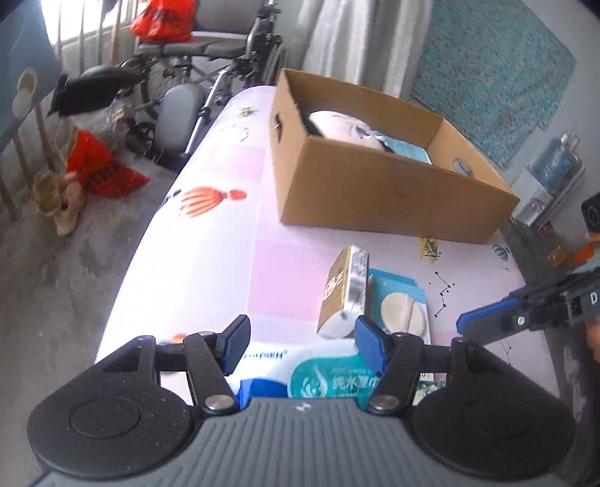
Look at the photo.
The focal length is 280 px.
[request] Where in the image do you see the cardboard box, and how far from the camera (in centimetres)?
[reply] column 375, row 194, 34.0 centimetres
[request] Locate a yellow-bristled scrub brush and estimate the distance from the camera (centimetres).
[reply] There isn't a yellow-bristled scrub brush in this view.
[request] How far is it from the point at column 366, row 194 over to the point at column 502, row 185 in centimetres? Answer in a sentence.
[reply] Measured point to point, the point at column 366, row 194 and the point at column 502, row 185 are 29.2 centimetres apart.
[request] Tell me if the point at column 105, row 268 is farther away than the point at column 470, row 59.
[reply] No.
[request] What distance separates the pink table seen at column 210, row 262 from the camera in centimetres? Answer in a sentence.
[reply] The pink table seen at column 210, row 262 is at a depth of 28.9 centimetres.
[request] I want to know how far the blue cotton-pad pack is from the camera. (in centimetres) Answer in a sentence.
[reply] Looking through the camera, the blue cotton-pad pack is about 27.3 centimetres away.
